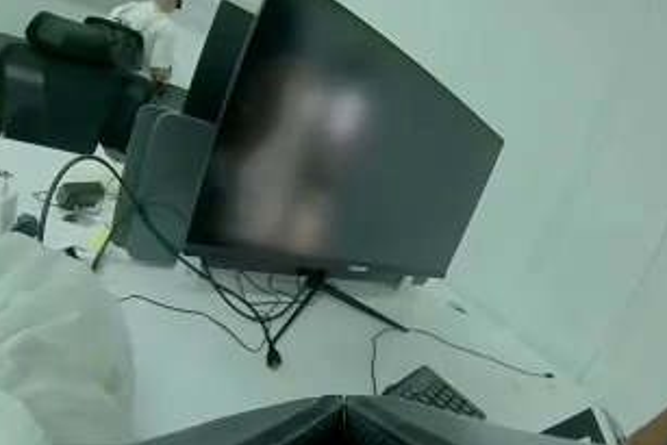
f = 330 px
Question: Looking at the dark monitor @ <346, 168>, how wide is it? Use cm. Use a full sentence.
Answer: The estimated width of the dark monitor @ <346, 168> is 37.1 cm.

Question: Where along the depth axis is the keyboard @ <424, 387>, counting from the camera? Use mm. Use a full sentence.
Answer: Relative to the camera, the keyboard @ <424, 387> sits at a depth of 483 mm.

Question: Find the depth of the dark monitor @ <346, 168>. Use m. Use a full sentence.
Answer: The dark monitor @ <346, 168> lies at roughly 0.485 m from the camera.

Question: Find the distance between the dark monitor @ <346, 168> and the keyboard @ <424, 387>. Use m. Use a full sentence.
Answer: As the crow flies, the dark monitor @ <346, 168> to the keyboard @ <424, 387> is 0.364 m.

